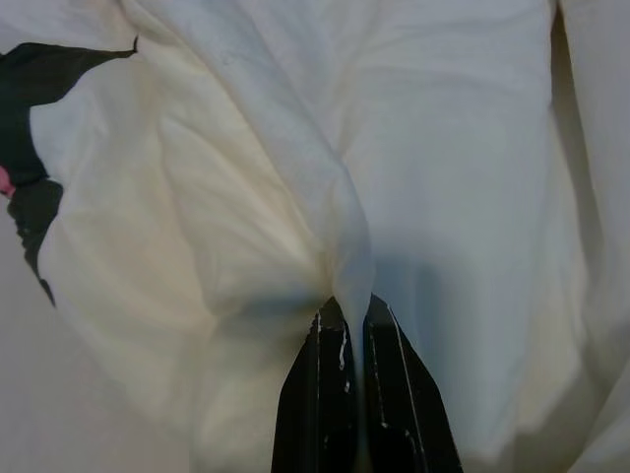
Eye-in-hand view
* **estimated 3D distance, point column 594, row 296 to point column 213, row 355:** 12 cm
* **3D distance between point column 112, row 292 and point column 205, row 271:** 5 cm
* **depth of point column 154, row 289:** 15 cm
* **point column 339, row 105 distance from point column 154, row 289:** 9 cm
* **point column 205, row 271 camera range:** 13 cm
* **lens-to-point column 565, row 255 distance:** 13 cm
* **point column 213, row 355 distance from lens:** 12 cm
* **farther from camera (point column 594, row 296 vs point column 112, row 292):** point column 112, row 292
